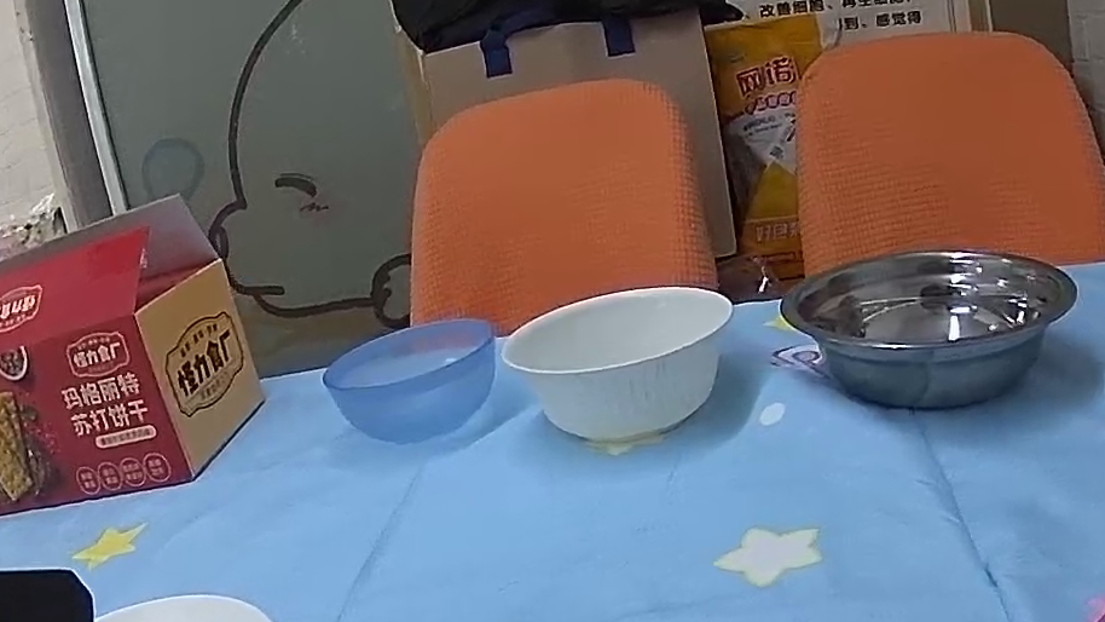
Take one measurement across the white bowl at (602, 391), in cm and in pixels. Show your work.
Actual size ~ 8.4 cm
Edge pixels: (532, 387), (716, 344)
Size in pixels = sqrt((716 - 532)**2 + (387 - 344)**2) = 189 px
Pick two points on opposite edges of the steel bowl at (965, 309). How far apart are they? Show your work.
Actual size ~ 11.0 cm
Edge pixels: (798, 329), (1046, 329)
Size in pixels = 1046 - 798 = 248 px
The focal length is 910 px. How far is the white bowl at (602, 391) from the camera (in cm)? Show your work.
Distance from the camera = focal length * actual size / size in pixels = 910 * 8.4 / 189 = 40.4 cm
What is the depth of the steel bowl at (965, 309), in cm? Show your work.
Distance from the camera = focal length * actual size / size in pixels = 910 * 11.0 / 248 = 40.4 cm
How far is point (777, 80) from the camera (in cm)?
125.4
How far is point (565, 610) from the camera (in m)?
0.310
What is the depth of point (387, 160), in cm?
146.6
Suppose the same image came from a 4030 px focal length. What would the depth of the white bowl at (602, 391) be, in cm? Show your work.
Distance from the camera = focal length * actual size / size in pixels = 4030 * 8.4 / 189 = 179.1 cm
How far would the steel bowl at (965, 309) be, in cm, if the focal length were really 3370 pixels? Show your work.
Distance from the camera = focal length * actual size / size in pixels = 3370 * 11.0 / 248 = 149.5 cm
